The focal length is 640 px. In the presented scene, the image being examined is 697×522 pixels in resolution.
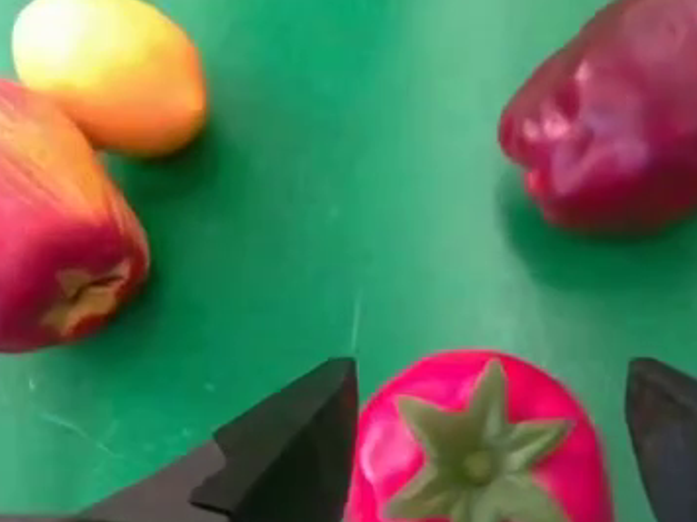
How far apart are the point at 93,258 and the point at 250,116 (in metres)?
0.097

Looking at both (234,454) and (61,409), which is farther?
(61,409)

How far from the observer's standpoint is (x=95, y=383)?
0.232 m

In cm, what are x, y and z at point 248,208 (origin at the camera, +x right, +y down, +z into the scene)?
(-3.7, -2.0, 25.4)

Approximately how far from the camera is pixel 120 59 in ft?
0.777

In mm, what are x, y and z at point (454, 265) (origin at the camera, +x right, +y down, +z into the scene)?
(39, 2, 226)

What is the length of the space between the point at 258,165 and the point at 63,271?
0.287 feet

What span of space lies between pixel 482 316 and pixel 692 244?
8.0cm

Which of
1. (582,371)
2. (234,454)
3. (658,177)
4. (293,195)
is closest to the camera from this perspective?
(234,454)

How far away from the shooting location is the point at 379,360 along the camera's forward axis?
0.215 metres

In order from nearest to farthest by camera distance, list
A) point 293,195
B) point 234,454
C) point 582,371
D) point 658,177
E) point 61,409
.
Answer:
point 234,454
point 658,177
point 582,371
point 61,409
point 293,195

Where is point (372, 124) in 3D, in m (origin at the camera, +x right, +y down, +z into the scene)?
(0.011, -0.055, 0.262)

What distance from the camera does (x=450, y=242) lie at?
0.230m

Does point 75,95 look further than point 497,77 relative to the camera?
No

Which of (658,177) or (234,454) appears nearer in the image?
(234,454)

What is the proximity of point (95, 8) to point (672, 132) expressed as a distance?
203 mm

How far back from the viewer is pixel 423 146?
9.92 inches

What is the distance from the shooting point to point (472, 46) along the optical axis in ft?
0.891

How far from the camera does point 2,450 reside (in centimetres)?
22.8

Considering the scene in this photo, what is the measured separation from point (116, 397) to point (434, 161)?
14.2cm

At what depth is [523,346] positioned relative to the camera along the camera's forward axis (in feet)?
0.679

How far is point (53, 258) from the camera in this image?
0.656ft

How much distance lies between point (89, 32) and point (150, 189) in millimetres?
60
